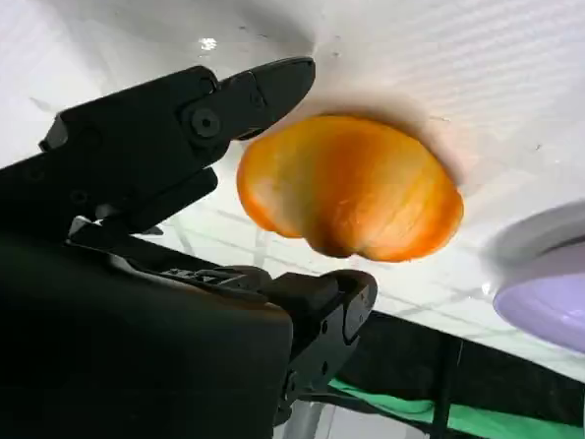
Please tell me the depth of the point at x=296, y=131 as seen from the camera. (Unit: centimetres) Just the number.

14.6

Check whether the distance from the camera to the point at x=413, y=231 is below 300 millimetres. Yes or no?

yes

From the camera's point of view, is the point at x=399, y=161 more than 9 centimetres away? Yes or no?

yes

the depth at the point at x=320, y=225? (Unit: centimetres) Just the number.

14.6

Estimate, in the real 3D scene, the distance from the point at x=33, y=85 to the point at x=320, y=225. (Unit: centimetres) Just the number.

18.3

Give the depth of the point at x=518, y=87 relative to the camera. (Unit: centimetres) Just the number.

11.6

